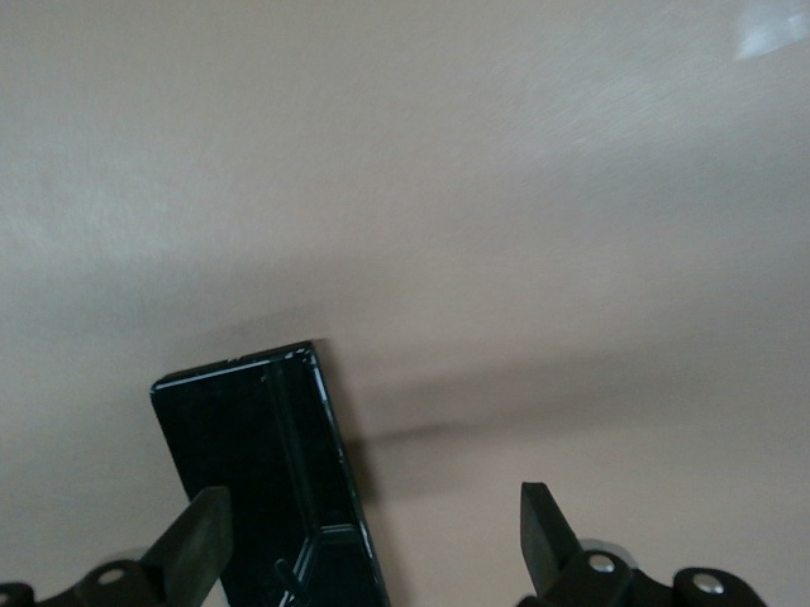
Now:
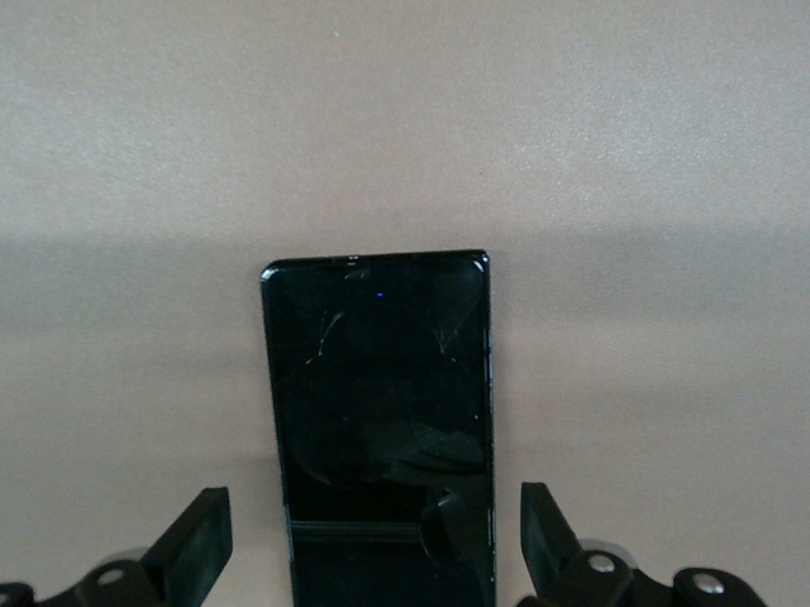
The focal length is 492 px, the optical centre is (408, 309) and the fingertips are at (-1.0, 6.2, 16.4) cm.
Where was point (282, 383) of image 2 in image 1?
[183, 466]
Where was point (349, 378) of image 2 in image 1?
[230, 455]
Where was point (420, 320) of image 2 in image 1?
[274, 404]
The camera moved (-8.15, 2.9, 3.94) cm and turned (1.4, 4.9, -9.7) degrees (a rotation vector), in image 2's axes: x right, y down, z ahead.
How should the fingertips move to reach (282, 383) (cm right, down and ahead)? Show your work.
In image 1: (183, 466)
Lens distortion: small
Without the rotation = (183, 466) rotated by (-1.4, -4.9, 9.7) degrees = (102, 441)
Parallax in x = 102 - 282 = -180 px
Pixels from centre = 102 - 408 = -306 px
Depth = (focal length · move right - pixels from centre · move ahead) / parallax = (492 · (-8.15) - (-306) · 3.94) / (-180) = (-4009.8 - (-1205.64)) / (-180) = -2804.16 / (-180) = 15.6 cm
Right of the camera = (x - centre x) · depth / focal length = (282 - 408) · 15.6 / 492 = -4.0 cm
Down from the camera = (y - centre y) · depth / focal length = (383 - 309) · 15.6 / 492 = 2.3 cm
From the fingertips = (right, down, depth) - fingertips = (-4.0, 2.3, 15.6) - (-1.0, 6.2, 16.4) = (-3.0, -3.9, -0.8) cm
Would the fingertips close on that exact spot? no
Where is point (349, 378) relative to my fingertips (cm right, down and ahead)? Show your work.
In image 1: (230, 455)
Lens distortion: small
Without the rotation = (230, 455) rotated by (-1.4, -4.9, 9.7) degrees = (155, 437)
Parallax in x = 155 - 349 = -194 px
Pixels from centre = 155 - 408 = -253 px
Depth = (focal length · move right - pixels from centre · move ahead) / parallax = (492 · (-8.15) - (-253) · 3.94) / (-194) = (-4009.8 - (-996.82)) / (-194) = -3012.98 / (-194) = 15.5 cm
Right of the camera = (x - centre x) · depth / focal length = (349 - 408) · 15.5 / 492 = -1.9 cm
Down from the camera = (y - centre y) · depth / focal length = (378 - 309) · 15.5 / 492 = 2.2 cm
From the fingertips = (right, down, depth) - fingertips = (-1.9, 2.2, 15.5) - (-1.0, 6.2, 16.4) = (-0.9, -4.0, -0.9) cm
Would the fingertips close on that exact spot? no
